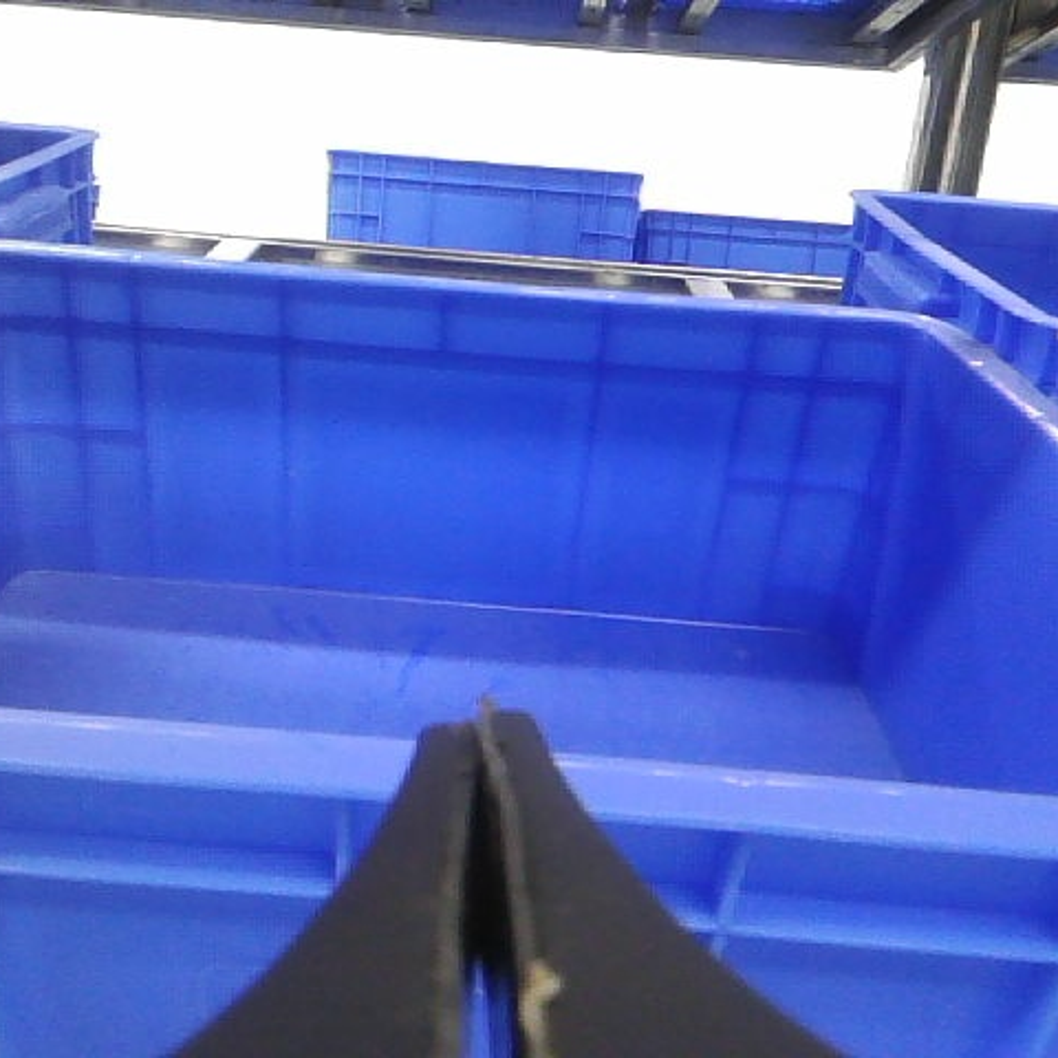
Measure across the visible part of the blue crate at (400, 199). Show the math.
Real span ≈ 39.5 cm
Edges: (328, 194), (636, 218)
Apparent span = √((636 - 328)² + (218 - 194)²) = 309 px
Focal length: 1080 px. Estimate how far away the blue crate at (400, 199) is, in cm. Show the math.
Depth = focal length × real span / apparent span = 1080 × 39.5 / 309 = 138.1 cm
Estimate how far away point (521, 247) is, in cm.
140.0
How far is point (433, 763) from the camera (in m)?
0.10
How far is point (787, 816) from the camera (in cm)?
17.9
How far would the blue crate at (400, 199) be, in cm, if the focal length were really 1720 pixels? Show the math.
Depth = focal length × real span / apparent span = 1720 × 39.5 / 309 = 219.9 cm
